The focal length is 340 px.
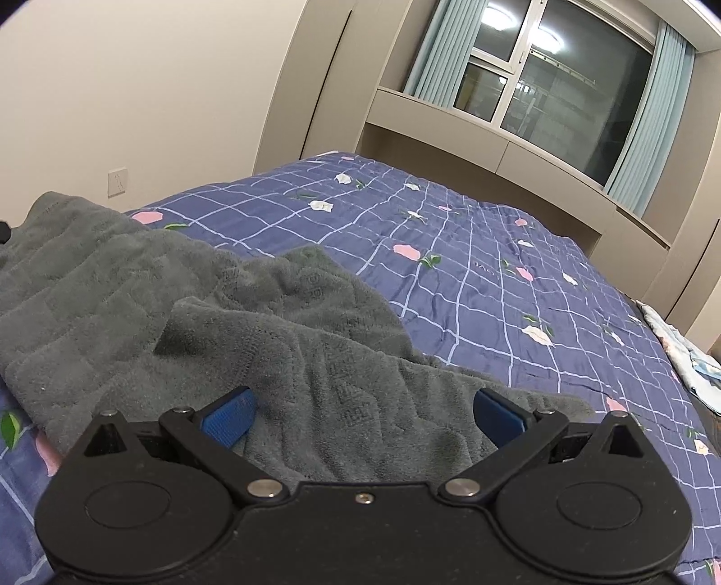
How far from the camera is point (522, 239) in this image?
0.855 m

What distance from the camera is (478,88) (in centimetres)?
177.1

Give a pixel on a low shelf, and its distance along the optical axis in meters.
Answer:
(496, 153), 1.415 meters

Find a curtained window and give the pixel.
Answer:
(563,81)

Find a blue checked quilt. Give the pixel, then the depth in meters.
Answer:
(473,252), 0.601 meters

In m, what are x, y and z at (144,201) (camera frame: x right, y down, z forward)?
(-0.861, -0.422, 1.056)

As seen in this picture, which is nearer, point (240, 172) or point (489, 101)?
point (240, 172)

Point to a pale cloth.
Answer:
(676,342)

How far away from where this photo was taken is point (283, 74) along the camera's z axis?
143.9cm

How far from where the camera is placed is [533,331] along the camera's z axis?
413mm

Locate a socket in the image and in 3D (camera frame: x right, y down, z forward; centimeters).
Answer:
[118, 182], at (-86.6, -44.7, 88.4)

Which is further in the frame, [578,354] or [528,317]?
[528,317]

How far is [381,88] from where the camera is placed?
55.18 inches

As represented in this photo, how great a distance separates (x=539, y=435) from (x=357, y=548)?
56 millimetres

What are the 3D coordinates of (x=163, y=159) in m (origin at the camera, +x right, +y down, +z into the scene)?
(-0.791, -0.587, 1.048)

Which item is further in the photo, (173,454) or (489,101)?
(489,101)

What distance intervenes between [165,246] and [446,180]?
67.81 inches

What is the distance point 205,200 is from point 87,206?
20.1cm

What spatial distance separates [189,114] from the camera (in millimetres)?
1052

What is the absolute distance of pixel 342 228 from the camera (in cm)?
47.3

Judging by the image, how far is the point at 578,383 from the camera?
33.2 cm

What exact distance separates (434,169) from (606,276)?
1132 mm
